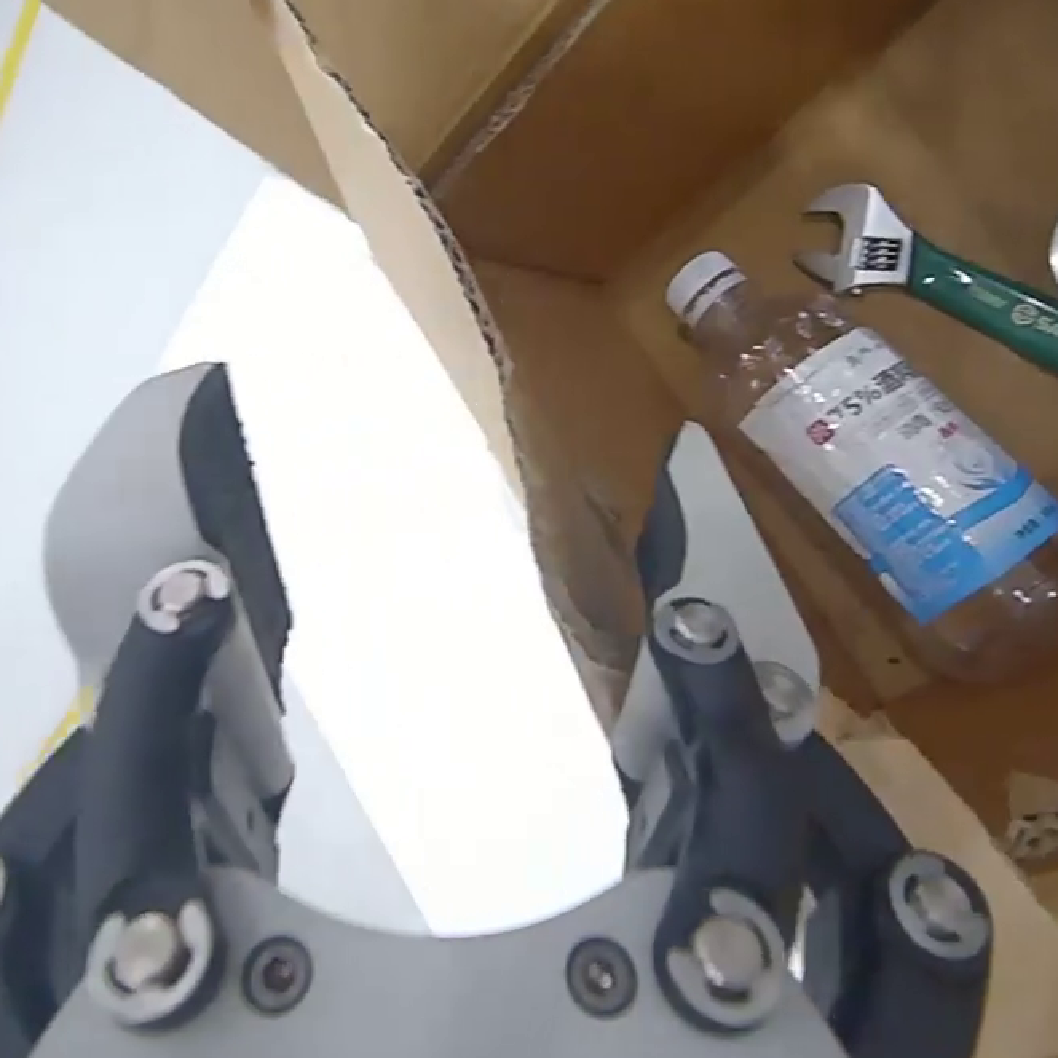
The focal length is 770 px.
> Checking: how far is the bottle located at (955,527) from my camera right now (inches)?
~9.6 in
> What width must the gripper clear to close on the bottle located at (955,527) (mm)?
~57 mm
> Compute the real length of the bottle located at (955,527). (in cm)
~15.7 cm
